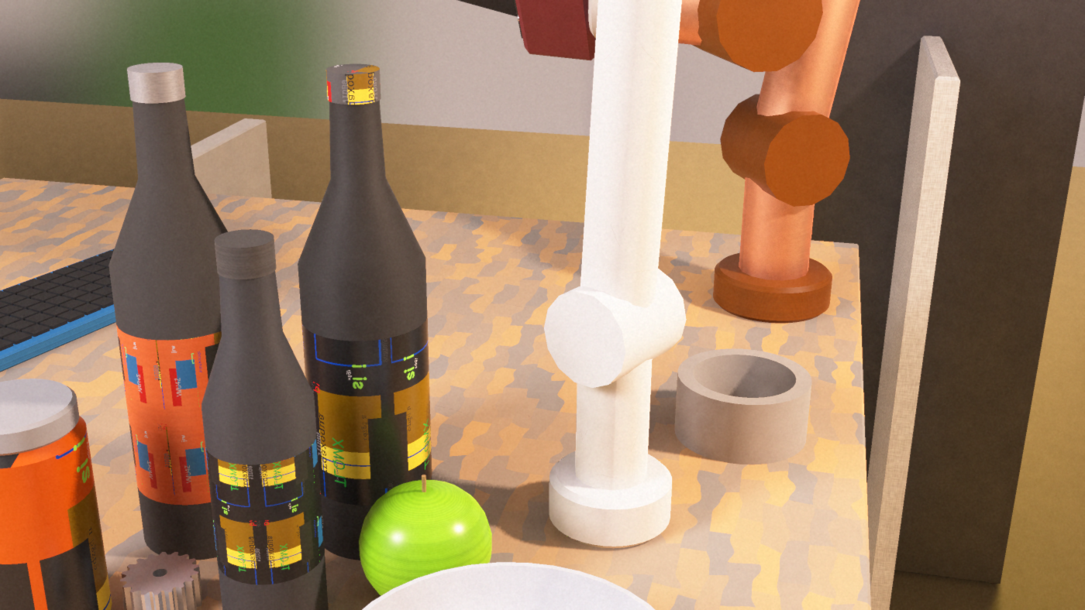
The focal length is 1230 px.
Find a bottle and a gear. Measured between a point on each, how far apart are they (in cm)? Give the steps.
Bottle: pixel (363, 321), depth ≈ 71.3 cm
Gear: pixel (162, 584), depth ≈ 71.0 cm
Gap in the image plane ≈ 19.0 cm
Depth gap = 71.3 − 71.0 = 0.3 cm
Straight-line distance = √(gap in the image plane² + depth gap²) = √(19.0² + 0.3²) = 19.0 cm
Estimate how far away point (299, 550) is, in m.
0.681
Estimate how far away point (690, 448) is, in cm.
91.0
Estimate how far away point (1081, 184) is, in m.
4.648
